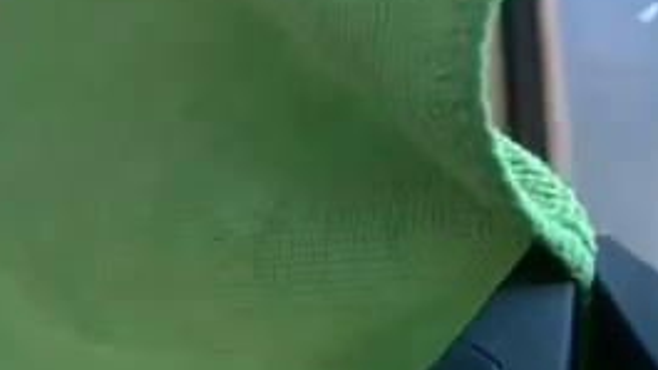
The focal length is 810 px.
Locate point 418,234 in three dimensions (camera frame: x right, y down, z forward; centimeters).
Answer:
(1.4, 0.8, 12.4)

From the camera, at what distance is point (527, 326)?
0.248 ft

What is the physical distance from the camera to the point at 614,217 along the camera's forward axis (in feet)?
5.031

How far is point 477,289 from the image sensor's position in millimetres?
117

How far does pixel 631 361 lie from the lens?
0.241ft

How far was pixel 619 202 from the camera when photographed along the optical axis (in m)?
1.547

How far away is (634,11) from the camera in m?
1.669

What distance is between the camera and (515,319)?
77 mm

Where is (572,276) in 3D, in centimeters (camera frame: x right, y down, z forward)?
(2.7, 1.0, 8.8)

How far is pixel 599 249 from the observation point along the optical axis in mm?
96

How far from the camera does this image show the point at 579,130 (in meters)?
1.539
